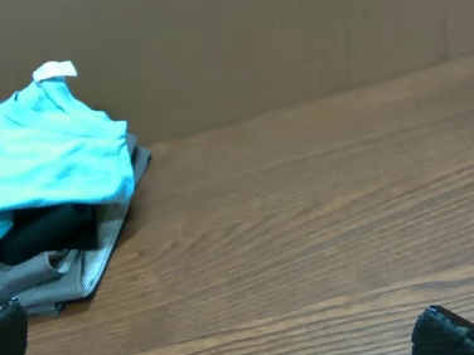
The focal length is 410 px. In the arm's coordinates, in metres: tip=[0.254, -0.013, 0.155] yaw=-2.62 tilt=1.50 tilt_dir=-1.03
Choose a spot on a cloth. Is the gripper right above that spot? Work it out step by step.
Cloth: at (35, 154)
Going straight down, the gripper lands: below the image
Gap right in the image: about -0.198 m
Gap up in the image: about 0.278 m
Image right, in the arm's axes = (cos(yaw), sin(yaw)) = (cos(-2.62), sin(-2.62)) = (-0.867, -0.498)
Image up, in the arm's axes = (-sin(yaw), cos(yaw)) = (0.498, -0.867)
Move = gap right * image right + gap up * image up = -0.198 * (-0.867, -0.498) + 0.278 * (0.498, -0.867) = (0.310, -0.142) m
Goal = tip + move = (0.254, -0.013) + (0.310, -0.142) = (0.564, -0.155) m
Length of the move = sqrt(0.310^2 + (-0.142)^2) = 0.341 m
Lined up (within 0.02 m)? 0.341 >= 0.02, so no
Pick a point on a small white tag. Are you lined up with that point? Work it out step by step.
Small white tag: at (54, 68)
Going straight down, the gripper lands: below the image
Gap right in the image: about -0.197 m
Gap up in the image: about 0.390 m
Image right, in the arm's axes = (cos(yaw), sin(yaw)) = (cos(-2.62), sin(-2.62)) = (-0.867, -0.498)
Image up, in the arm's axes = (-sin(yaw), cos(yaw)) = (0.498, -0.867)
Move = gap right * image right + gap up * image up = -0.197 * (-0.867, -0.498) + 0.390 * (0.498, -0.867) = (0.365, -0.240) m
Goal = tip + move = (0.254, -0.013) + (0.365, -0.240) = (0.619, -0.253) m
Length of the move = sqrt(0.365^2 + (-0.240)^2) = 0.437 m
Lined up (within 0.02 m)? 0.437 >= 0.02, so no
